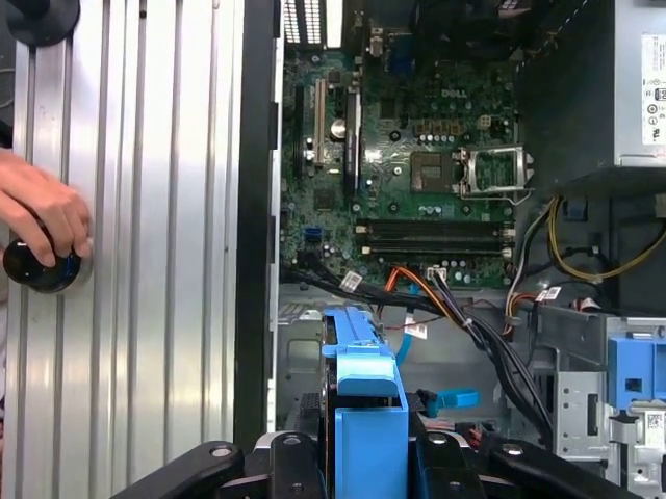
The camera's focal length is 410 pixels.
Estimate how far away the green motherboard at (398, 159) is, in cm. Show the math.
Physical size ~ 20.3 cm
Edges: (393, 263), (403, 67)
Apparent size = sqrt((403 - 393)**2 + (263 - 67)**2) = 196 px
Depth = focal length * physical size / apparent size = 410 * 20.3 / 196 = 42.5 cm
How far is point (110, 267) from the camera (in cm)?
44.4
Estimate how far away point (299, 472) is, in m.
0.094
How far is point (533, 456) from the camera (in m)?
0.105
